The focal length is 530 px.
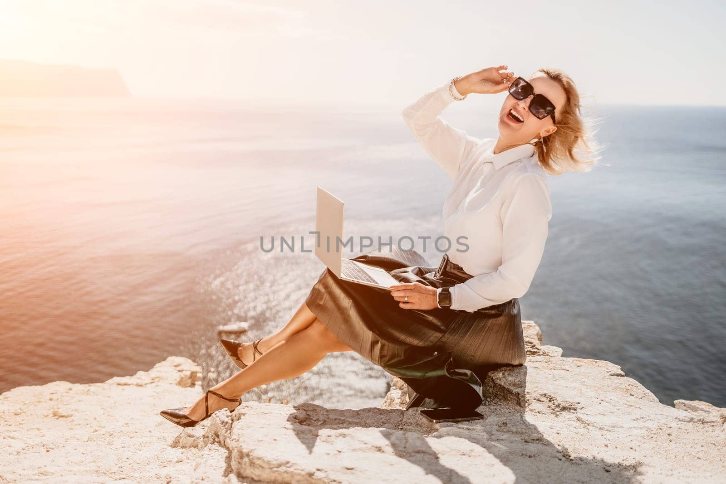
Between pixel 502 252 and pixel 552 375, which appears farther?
pixel 552 375

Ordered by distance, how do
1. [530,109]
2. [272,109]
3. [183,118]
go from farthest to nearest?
[272,109] > [183,118] > [530,109]

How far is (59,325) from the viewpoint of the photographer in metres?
6.17

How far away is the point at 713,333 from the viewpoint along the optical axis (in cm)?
779

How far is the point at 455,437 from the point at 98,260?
7395 millimetres

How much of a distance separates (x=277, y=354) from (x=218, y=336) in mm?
4021

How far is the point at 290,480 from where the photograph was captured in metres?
1.76

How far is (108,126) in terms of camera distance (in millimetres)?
31359

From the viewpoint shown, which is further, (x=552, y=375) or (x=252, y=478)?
(x=552, y=375)

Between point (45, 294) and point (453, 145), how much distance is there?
6.21 metres

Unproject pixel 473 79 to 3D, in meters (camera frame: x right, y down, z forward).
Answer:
(0.55, -0.81, 2.62)

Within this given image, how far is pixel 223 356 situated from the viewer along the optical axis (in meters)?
5.89

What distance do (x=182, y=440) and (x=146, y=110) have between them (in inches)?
2386

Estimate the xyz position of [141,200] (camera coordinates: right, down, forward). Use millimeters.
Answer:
(-5032, -955, 12039)

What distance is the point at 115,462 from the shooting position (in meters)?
2.42

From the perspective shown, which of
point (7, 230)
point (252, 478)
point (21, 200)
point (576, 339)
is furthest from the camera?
point (21, 200)

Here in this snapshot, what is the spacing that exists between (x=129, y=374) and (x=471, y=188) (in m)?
4.42

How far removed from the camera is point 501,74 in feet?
8.38

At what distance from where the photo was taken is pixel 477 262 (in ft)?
7.82

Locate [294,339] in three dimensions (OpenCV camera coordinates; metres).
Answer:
(-0.32, 0.46, 2.49)

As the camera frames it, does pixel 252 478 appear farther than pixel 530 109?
No

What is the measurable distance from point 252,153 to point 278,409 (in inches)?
789

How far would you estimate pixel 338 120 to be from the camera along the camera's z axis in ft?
168
